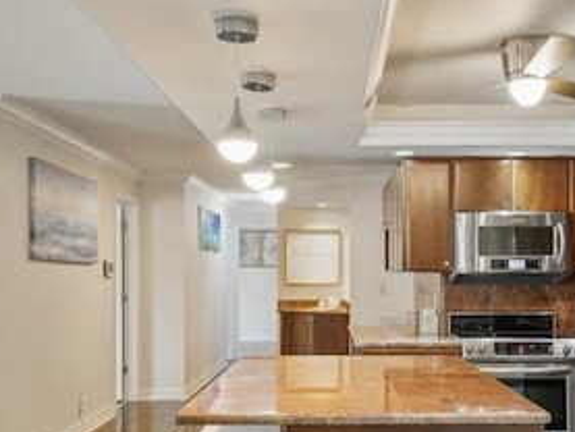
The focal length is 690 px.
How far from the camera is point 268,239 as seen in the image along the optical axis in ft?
37.9

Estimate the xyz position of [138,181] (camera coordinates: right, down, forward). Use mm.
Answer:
(-1461, -320, 7154)

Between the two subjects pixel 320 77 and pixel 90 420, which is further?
pixel 90 420

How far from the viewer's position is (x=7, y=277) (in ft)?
14.4

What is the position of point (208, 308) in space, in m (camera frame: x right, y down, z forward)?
(-0.92, 1.12, 8.35)

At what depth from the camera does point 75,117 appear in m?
4.70

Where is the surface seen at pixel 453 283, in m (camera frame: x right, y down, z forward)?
(1.24, 0.51, 5.02)

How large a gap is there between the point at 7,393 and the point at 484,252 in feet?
10.4

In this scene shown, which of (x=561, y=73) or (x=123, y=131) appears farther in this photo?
(x=123, y=131)

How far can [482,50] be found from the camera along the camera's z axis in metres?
3.32

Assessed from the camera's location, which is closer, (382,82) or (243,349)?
(382,82)

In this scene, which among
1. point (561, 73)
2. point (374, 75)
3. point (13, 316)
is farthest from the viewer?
point (13, 316)

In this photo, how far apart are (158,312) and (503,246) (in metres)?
3.79

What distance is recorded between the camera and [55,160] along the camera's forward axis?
16.9 ft

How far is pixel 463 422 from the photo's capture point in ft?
6.37

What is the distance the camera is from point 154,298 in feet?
23.3

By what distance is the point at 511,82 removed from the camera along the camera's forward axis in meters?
2.96

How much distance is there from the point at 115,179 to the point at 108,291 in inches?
39.9

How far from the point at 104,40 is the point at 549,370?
3108mm

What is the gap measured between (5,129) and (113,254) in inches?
80.4

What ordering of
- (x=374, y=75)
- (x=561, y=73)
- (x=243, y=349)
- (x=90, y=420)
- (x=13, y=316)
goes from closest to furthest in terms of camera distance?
(x=374, y=75) < (x=561, y=73) < (x=13, y=316) < (x=90, y=420) < (x=243, y=349)

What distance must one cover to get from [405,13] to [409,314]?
3.59 meters

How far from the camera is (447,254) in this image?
474 cm
